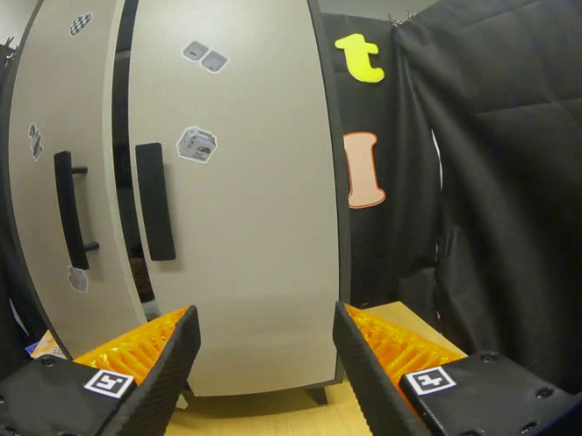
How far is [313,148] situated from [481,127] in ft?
2.461

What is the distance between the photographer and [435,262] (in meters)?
0.994

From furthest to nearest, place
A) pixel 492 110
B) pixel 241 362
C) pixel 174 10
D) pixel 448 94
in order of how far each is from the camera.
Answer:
pixel 448 94 > pixel 492 110 > pixel 241 362 > pixel 174 10

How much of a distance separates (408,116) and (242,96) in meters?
0.956

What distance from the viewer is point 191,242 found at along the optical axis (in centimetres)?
31.3

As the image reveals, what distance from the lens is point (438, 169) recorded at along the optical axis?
97.2 centimetres

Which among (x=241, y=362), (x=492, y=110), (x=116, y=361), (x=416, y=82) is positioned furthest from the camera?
(x=416, y=82)

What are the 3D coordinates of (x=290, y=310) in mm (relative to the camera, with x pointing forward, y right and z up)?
(359, 1, -141)

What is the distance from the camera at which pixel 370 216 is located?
1.033m

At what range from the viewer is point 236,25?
271 millimetres

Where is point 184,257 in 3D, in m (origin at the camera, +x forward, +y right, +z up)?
(0.314, -0.125, -0.055)

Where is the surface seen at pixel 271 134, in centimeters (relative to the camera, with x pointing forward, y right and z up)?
(31.0, -2.1, 10.9)

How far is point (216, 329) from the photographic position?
1.123 feet

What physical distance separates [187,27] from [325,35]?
0.602 feet

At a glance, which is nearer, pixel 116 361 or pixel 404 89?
pixel 116 361

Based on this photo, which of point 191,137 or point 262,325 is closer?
point 191,137

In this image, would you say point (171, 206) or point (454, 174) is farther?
point (454, 174)

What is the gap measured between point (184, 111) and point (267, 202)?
0.506 ft

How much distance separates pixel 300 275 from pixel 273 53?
12.60 inches

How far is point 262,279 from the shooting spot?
342mm

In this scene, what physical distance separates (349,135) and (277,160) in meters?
0.749

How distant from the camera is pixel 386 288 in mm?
1084

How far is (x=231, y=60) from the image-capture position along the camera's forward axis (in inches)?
11.04
